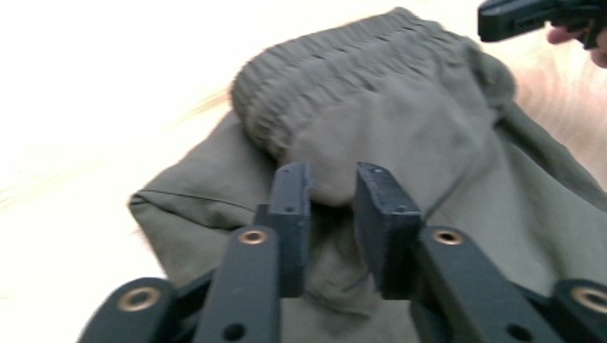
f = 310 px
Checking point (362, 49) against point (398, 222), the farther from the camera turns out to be point (362, 49).
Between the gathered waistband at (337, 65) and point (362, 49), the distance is 2 cm.
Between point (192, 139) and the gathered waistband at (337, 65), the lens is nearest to the gathered waistband at (337, 65).
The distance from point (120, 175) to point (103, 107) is 5 cm.
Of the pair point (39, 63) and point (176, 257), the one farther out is point (39, 63).
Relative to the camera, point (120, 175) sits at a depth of 17 cm.
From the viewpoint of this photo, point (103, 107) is 19 cm away.
